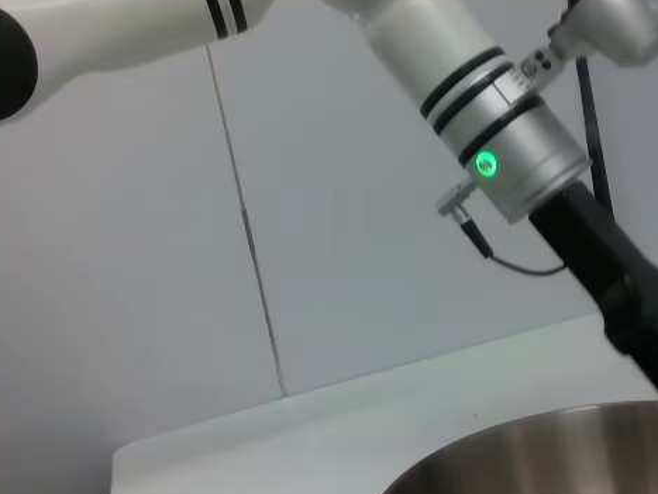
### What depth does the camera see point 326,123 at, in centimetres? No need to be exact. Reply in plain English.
Estimated at 88cm.

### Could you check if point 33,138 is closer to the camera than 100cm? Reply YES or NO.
YES

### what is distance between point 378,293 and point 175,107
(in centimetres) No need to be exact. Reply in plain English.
Just about 29cm.

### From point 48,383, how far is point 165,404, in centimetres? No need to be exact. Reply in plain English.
They're about 11cm apart.

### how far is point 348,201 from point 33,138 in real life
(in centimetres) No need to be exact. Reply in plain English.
Roughly 31cm in a straight line.

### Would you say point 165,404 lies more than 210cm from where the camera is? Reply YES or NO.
NO

